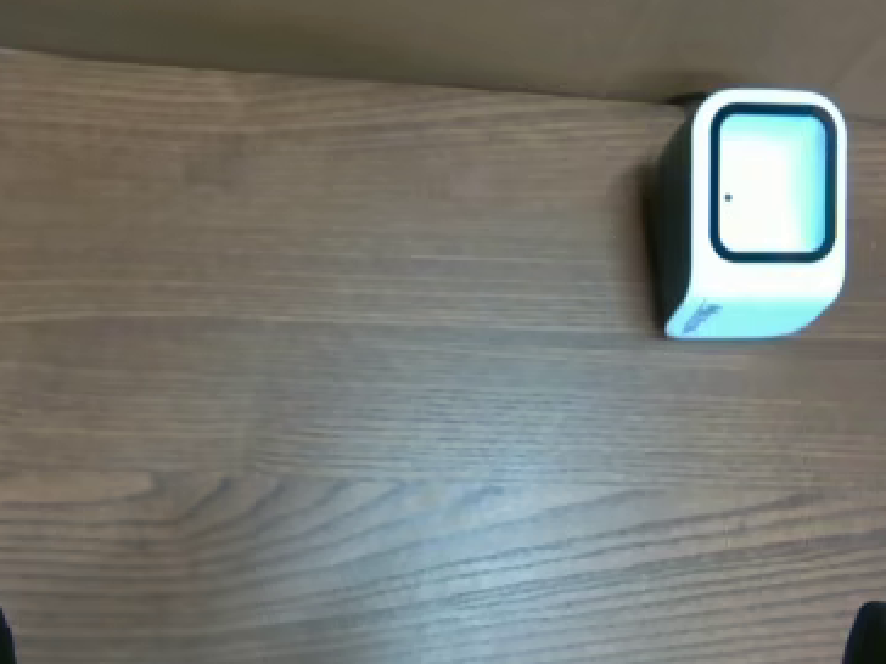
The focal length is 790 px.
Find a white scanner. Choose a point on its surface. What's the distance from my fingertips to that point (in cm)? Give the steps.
Where the fingertips would meet: pixel (409, 647), depth ~ 9.5 cm
White scanner: pixel (748, 222), depth ~ 41.9 cm
Ahead = object depth - fingertip depth = 41.9 - 9.5 = 32.4 cm
Right of the fingertips ~ 17.7 cm
Down from the fingertips ~ -11.1 cm
Distance = sqrt(ahead**2 + right**2 + down**2) = sqrt(32.4**2 + 17.7**2 + (-11.1)**2) = 38.6 cm
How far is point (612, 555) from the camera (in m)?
0.43
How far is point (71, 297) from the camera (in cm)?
44.1
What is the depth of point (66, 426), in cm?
42.1
